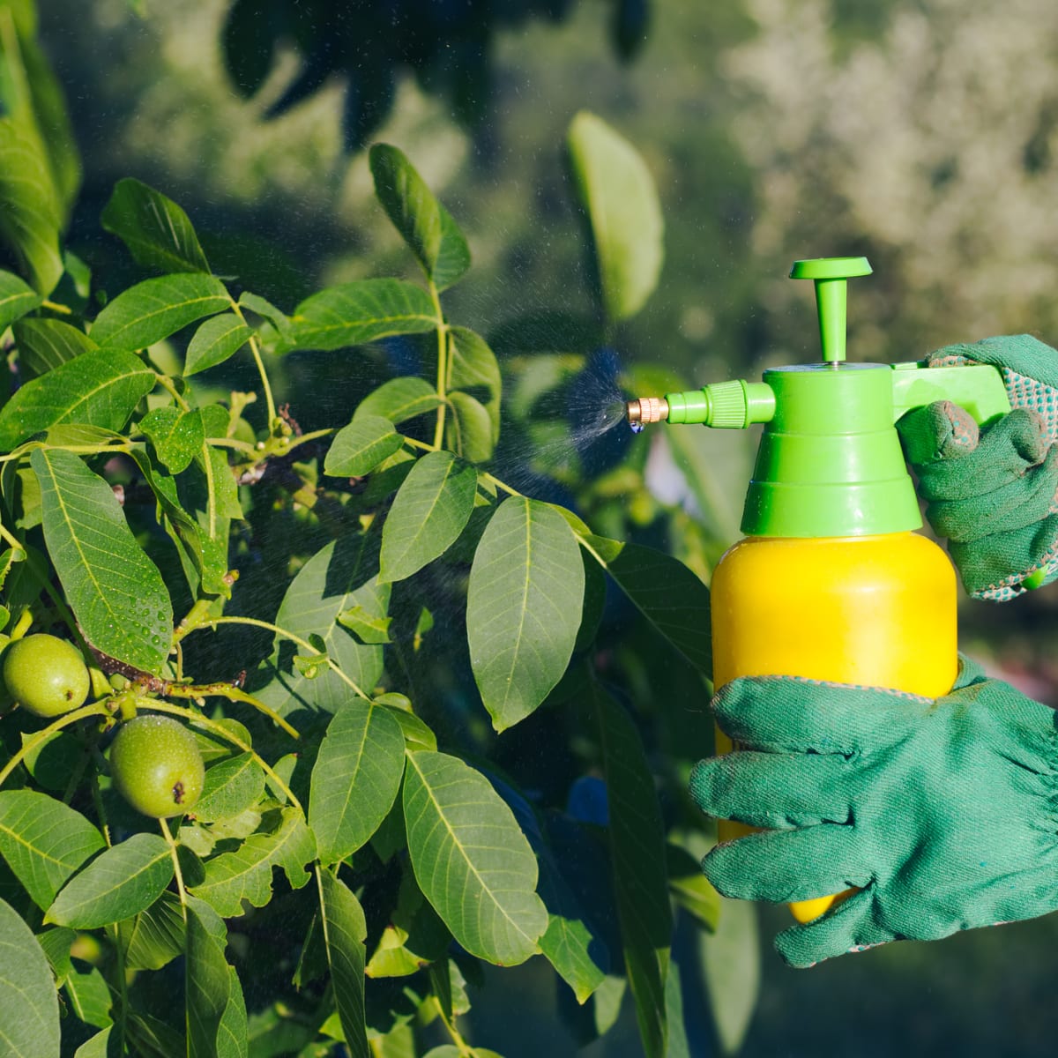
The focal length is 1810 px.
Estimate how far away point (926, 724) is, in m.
0.78
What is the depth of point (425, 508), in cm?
78.0
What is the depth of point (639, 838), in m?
0.92
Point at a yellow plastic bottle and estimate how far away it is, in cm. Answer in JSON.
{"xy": [830, 522], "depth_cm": 78.8}
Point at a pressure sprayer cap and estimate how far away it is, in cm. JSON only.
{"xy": [830, 435], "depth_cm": 79.5}
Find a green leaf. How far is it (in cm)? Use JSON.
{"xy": [522, 607], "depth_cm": 78.7}
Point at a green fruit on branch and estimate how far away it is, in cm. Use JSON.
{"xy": [157, 766], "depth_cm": 70.5}
